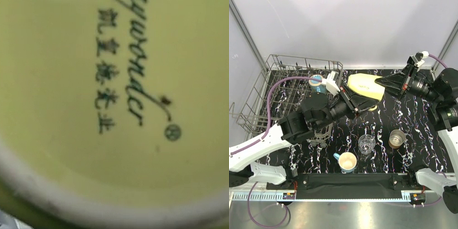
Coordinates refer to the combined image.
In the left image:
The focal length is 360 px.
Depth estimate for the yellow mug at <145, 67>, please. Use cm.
Somewhere near 6.2 cm.
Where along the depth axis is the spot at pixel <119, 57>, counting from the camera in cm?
That's 6.3 cm.
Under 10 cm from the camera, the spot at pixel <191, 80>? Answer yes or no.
Yes
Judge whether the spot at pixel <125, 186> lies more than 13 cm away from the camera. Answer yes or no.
No
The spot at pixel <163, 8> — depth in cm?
6.1 cm, roughly.
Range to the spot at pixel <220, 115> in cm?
Close to 6.1 cm.
